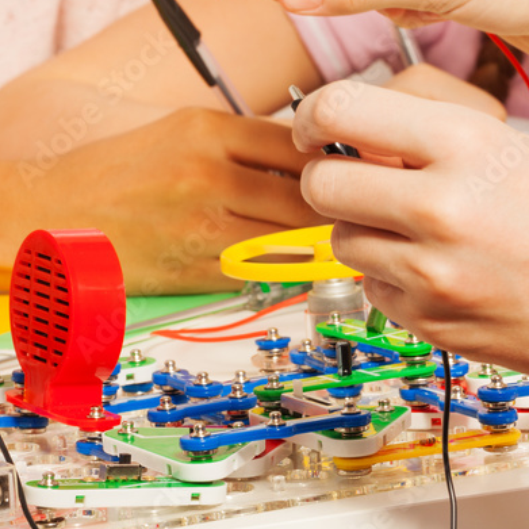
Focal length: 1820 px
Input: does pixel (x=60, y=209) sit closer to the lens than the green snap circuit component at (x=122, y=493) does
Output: no
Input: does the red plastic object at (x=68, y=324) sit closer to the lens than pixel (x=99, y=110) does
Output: yes
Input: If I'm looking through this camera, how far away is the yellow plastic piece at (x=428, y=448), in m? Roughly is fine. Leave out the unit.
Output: 0.68
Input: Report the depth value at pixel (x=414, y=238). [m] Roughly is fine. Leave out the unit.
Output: 0.64
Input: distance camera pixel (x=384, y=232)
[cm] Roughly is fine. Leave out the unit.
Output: 66
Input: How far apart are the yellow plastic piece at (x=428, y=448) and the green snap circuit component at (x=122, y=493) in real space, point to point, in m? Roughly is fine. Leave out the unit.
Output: 0.12
